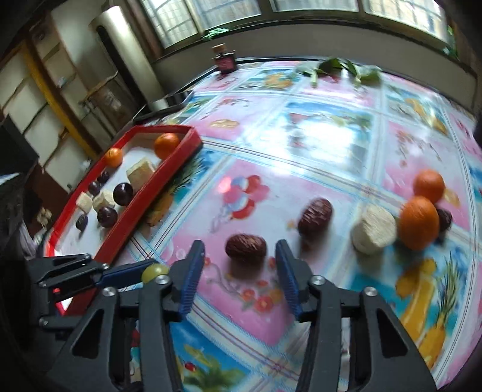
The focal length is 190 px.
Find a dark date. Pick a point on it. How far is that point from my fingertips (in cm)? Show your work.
Where the fingertips would meet: pixel (240, 250), depth ≈ 12.9 cm
Dark date: pixel (241, 247), depth ≈ 12.0 cm
Ahead = object depth − fingertip depth = 12.0 − 12.9 = -0.9 cm
Right of the fingertips ≈ 0.1 cm
Down from the fingertips ≈ -0.5 cm
Total distance = √(ahead² + right² + down²) = √((-0.9)² + 0.1² + (-0.5)²) = 1.0 cm
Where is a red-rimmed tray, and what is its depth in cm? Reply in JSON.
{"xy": [104, 248], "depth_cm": 14.3}
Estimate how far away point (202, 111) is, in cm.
30.3
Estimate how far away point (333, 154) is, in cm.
16.1
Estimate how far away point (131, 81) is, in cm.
129.6
